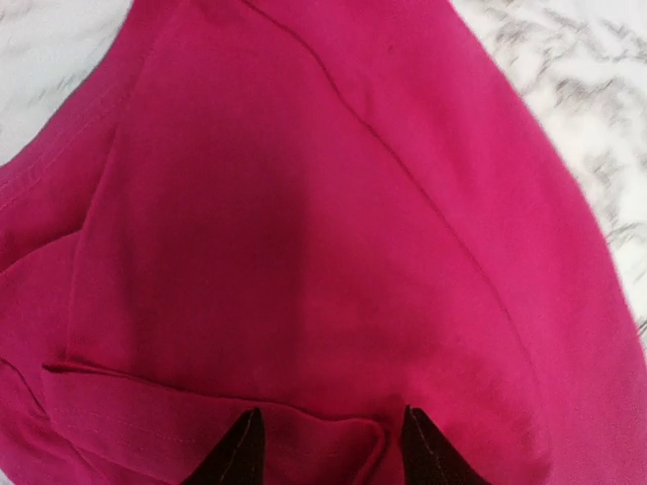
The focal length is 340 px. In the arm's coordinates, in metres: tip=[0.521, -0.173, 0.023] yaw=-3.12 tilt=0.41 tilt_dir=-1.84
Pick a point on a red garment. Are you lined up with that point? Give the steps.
Red garment: pixel (299, 211)
Where the gripper would land: (330, 414)
Gap right in the image ≈ -0.008 m
Gap up in the image ≈ 0.064 m
Image right, in the arm's axes = (cos(yaw), sin(yaw)) = (cos(-3.12), sin(-3.12)) = (-1.000, -0.022)
Image up, in the arm's axes = (-sin(yaw), cos(yaw)) = (0.022, -1.000)
Move = gap right * image right + gap up * image up = -0.008 * (-1.000, -0.022) + 0.064 * (0.022, -1.000) = (0.009, -0.064) m
Target = tip + move = (0.521, -0.173) + (0.009, -0.064) = (0.530, -0.237) m
Distance to move = sqrt(0.009^2 + (-0.064)^2) = 0.065 m
Lined up (within 0.02 m)? 0.065 >= 0.02, so no
